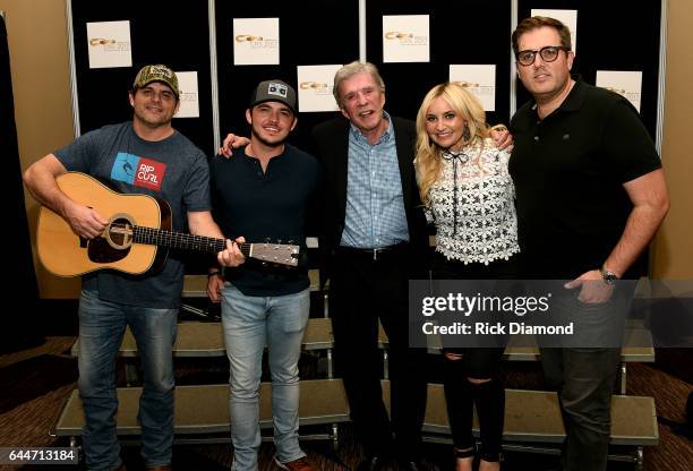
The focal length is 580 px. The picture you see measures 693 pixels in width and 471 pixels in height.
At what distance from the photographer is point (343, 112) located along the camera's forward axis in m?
2.33

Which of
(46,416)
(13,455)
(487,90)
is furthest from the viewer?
(487,90)

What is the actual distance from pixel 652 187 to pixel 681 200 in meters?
3.07

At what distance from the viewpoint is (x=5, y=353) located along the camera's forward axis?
4.20 metres

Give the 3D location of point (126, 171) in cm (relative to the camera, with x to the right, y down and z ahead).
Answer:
(-85, -25, 223)

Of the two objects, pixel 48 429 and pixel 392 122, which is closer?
pixel 392 122

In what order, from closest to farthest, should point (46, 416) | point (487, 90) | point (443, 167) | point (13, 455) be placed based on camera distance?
1. point (443, 167)
2. point (13, 455)
3. point (46, 416)
4. point (487, 90)

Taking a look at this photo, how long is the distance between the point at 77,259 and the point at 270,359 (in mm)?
857

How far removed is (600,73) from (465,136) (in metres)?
2.24

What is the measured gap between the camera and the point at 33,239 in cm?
461

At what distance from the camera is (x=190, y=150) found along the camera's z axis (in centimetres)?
229

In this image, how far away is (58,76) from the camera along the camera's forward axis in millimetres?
4410

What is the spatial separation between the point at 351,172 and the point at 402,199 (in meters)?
0.23

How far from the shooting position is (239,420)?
2250mm

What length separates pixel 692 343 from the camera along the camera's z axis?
4.04 m

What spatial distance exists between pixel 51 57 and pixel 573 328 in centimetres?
421

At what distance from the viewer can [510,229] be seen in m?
2.07

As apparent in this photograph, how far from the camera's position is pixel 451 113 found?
2.08m

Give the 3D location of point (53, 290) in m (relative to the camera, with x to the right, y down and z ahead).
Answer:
(-2.33, 0.44, 4.62)

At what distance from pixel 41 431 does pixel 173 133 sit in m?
1.79

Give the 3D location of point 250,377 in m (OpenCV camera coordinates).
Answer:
(-0.37, 0.55, 2.25)

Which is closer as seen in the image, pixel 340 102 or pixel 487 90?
pixel 340 102

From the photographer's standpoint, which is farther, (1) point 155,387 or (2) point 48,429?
(2) point 48,429
